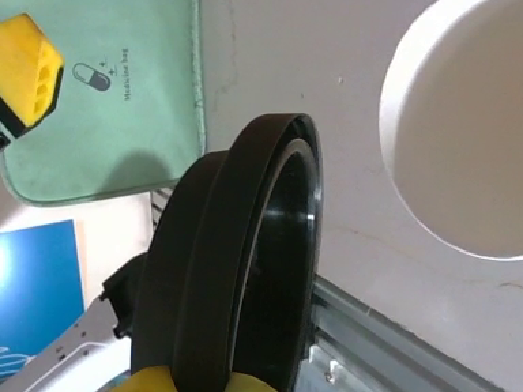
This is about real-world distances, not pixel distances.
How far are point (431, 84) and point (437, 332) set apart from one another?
20.8cm

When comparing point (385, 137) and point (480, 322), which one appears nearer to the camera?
point (385, 137)

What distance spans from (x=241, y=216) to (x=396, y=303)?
0.315 m

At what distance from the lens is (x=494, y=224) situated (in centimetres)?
18.6

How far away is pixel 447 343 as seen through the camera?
0.354 m

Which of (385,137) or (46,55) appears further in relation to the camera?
(46,55)

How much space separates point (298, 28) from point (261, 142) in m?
0.344

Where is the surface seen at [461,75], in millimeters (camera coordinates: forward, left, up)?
(197, -69, 42)

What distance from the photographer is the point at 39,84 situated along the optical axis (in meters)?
0.268

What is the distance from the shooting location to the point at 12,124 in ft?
0.935

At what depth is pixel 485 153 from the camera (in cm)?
19.4

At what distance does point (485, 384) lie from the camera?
0.335 meters

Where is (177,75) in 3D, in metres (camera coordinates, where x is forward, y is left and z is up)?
(0.568, 0.090, 0.128)

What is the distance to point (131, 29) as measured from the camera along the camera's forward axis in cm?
52.9

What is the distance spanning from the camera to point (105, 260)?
2.636 feet

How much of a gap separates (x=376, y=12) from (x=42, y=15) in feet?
1.009

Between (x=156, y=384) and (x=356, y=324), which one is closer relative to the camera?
(x=156, y=384)
